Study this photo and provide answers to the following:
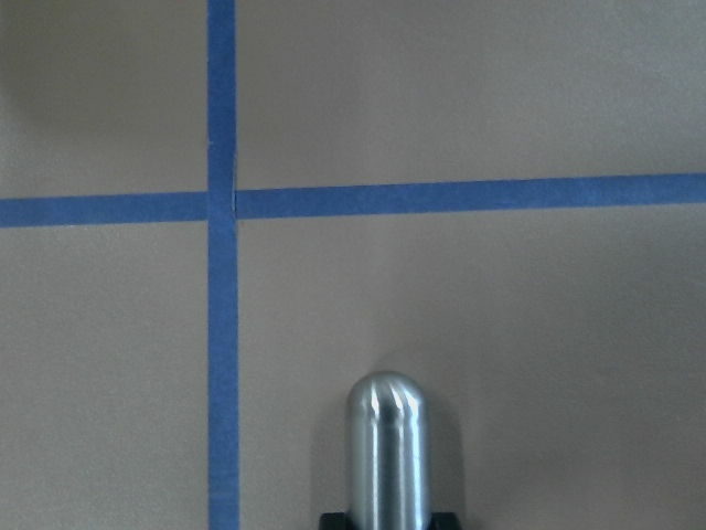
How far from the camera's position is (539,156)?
16.6cm

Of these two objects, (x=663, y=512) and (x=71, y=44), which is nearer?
(x=663, y=512)

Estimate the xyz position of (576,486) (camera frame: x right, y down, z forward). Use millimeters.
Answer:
(69, 67, 158)

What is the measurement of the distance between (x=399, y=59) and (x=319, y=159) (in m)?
0.043

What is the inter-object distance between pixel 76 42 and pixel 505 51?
0.146 meters

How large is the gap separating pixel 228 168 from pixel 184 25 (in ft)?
0.172

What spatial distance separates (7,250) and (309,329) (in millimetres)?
106

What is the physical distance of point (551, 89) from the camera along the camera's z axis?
168 millimetres

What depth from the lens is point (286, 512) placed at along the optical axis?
0.161 m

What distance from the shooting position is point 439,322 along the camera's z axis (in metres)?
0.164

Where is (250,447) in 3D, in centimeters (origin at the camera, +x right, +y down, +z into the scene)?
(-3.3, 5.7, 16.3)

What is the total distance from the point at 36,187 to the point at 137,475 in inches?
4.00

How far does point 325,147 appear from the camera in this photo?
0.557 ft

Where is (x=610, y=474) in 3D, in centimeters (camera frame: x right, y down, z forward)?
(7.9, 6.4, 15.8)

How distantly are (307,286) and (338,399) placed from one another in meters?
0.037

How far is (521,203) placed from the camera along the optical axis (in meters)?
0.166

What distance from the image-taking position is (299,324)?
16.6cm

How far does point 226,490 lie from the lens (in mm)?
162

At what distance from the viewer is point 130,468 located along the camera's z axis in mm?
164
